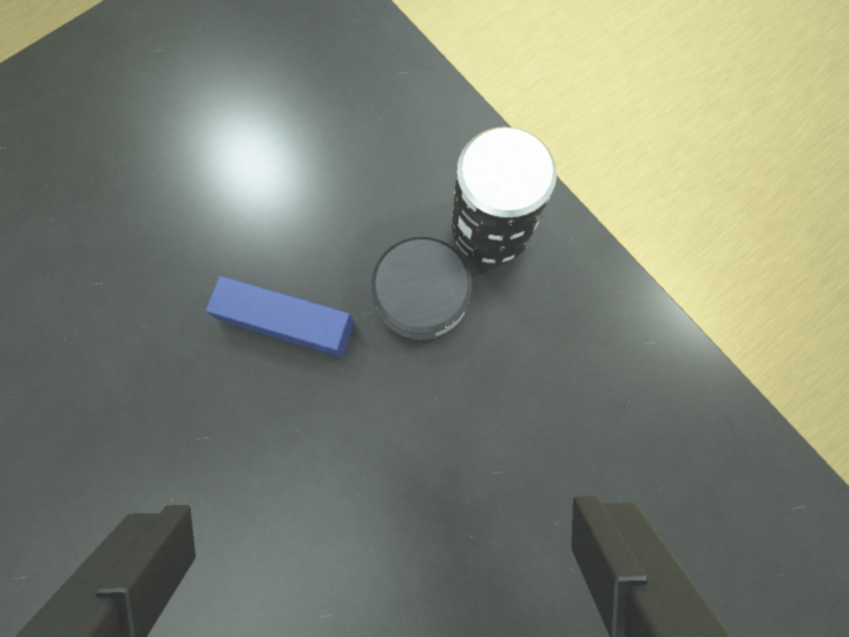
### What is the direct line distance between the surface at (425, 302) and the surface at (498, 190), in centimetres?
11

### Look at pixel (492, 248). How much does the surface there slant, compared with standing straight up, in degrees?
0

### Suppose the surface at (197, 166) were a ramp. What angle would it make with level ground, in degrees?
0

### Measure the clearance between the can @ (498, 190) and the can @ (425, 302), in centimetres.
1

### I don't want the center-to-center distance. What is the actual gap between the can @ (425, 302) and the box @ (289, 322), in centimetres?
2

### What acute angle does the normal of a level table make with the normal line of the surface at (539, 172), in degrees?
0

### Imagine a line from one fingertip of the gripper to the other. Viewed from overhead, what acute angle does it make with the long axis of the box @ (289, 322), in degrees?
18

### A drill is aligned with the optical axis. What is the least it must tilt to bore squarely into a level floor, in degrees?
14

